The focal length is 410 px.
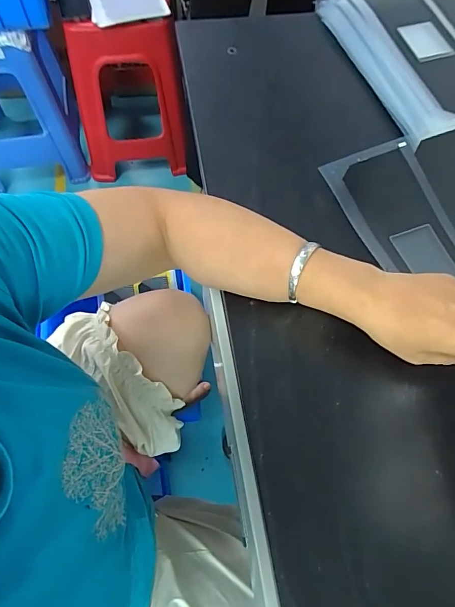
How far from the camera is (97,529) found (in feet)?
1.041

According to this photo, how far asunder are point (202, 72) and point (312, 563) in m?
0.556

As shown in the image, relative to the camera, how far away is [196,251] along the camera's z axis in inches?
15.12

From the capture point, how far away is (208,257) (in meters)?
0.382

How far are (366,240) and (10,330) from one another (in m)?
0.353

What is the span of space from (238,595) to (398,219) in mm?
520

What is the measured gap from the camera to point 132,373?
0.488m

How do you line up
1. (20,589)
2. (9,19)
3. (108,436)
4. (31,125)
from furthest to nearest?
(31,125) → (9,19) → (108,436) → (20,589)

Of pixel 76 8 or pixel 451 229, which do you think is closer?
pixel 451 229

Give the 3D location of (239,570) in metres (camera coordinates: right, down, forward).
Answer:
(0.018, 0.378, 0.542)

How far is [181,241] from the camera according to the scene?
15.15 inches

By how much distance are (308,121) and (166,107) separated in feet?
2.641

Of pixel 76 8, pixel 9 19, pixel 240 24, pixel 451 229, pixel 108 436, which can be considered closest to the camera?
pixel 108 436

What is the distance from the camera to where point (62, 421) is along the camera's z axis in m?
0.320

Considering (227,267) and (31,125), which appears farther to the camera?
(31,125)

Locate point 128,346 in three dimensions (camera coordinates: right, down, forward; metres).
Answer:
(-0.122, 0.054, 0.491)

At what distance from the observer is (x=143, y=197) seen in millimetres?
390

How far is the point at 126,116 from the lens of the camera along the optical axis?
5.036ft

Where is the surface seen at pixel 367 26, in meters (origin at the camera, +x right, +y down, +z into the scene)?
(0.176, -0.346, 0.549)

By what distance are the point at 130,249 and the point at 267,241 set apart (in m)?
0.127

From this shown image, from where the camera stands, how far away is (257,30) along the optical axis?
22.72 inches

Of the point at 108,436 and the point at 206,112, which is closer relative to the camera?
the point at 108,436

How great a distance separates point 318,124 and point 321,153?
0.047 m
